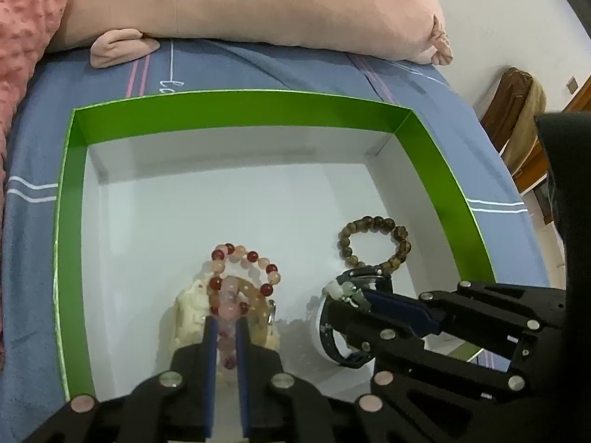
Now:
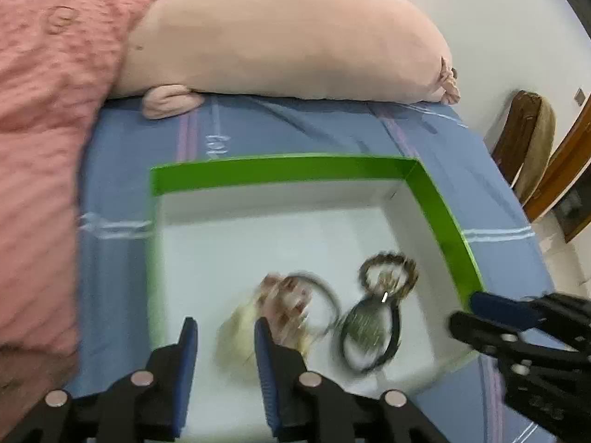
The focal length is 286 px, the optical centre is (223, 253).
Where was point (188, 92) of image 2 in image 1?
[140, 36]
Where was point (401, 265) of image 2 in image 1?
[390, 233]
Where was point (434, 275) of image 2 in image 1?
[428, 247]
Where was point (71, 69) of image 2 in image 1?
[8, 18]
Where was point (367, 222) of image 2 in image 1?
[349, 181]
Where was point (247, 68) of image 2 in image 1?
[210, 8]
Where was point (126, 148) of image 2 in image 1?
[67, 100]
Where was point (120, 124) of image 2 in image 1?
[63, 76]
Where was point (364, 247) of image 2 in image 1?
[344, 210]
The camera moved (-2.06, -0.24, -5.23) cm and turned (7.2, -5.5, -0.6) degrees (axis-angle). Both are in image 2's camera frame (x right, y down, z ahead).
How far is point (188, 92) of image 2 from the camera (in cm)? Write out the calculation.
Match in image 1: (140, 36)
Lens distortion: too large to triangulate
Depth by eye: about 35.0 cm
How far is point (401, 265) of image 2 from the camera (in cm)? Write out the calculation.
Match in image 1: (390, 233)
Lens distortion: too large to triangulate
Depth by eye: about 25.9 cm
